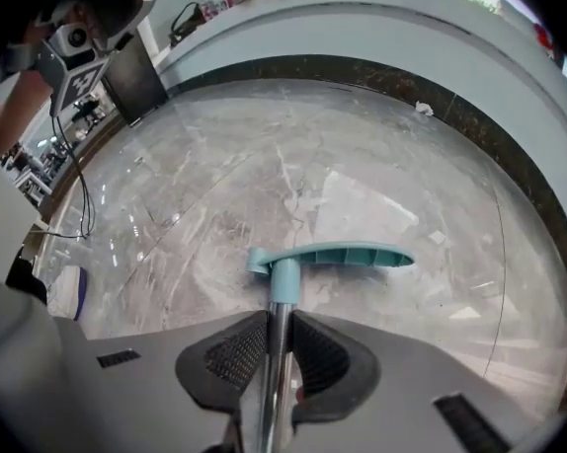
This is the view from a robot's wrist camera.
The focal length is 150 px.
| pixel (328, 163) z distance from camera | 18.8 centimeters |
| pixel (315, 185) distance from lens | 16.9 centimeters |
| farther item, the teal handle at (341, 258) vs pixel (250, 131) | pixel (250, 131) |
